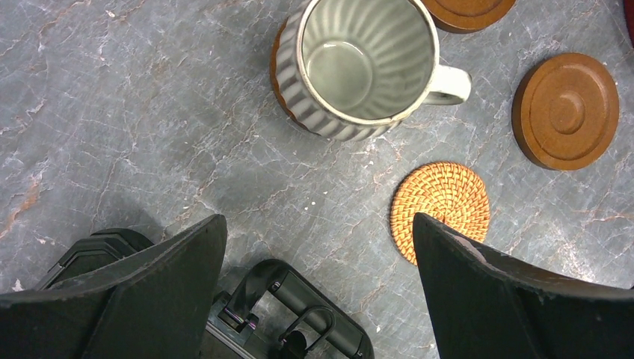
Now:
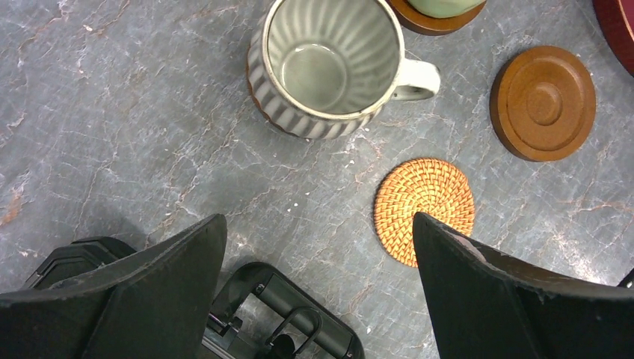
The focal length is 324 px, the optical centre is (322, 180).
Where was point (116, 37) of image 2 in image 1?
[139, 25]
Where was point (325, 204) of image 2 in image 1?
[342, 204]
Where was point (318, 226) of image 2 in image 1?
[334, 225]
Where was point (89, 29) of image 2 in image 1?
[111, 15]
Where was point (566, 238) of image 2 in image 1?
[577, 247]
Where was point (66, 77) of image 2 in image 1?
[87, 64]
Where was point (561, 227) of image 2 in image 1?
[573, 236]
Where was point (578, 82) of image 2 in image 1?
[603, 92]
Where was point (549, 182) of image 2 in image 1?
[565, 190]
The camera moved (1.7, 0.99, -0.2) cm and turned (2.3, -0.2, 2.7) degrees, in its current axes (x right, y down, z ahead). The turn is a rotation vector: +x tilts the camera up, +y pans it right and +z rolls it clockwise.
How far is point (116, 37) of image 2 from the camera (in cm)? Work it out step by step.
In image 1: (139, 25)
Lens distortion: small
With the camera's turn undone = (139, 25) rotated by (-2.3, 0.2, -2.7) degrees = (137, 49)
Disparity in x = 137 - 116 = 21 px
Pixels from centre = 137 - 322 = -185 px
Depth = (focal length * move right - pixels from centre * move ahead) / disparity = (324 * 1.7 - (-185) * (-0.2)) / 21 = (550.8 - 37) / 21 = 513.8 / 21 = 24.5 cm
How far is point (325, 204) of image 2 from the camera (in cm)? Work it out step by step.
In image 1: (342, 204)
Lens distortion: small
With the camera's turn undone = (342, 204) rotated by (-2.3, 0.2, -2.7) degrees = (345, 216)
Disparity in x = 345 - 325 = 20 px
Pixels from centre = 345 - 322 = 23 px
Depth = (focal length * move right - pixels from centre * move ahead) / disparity = (324 * 1.7 - 23 * (-0.2)) / 20 = (550.8 - (-4.6)) / 20 = 555.4 / 20 = 27.8 cm
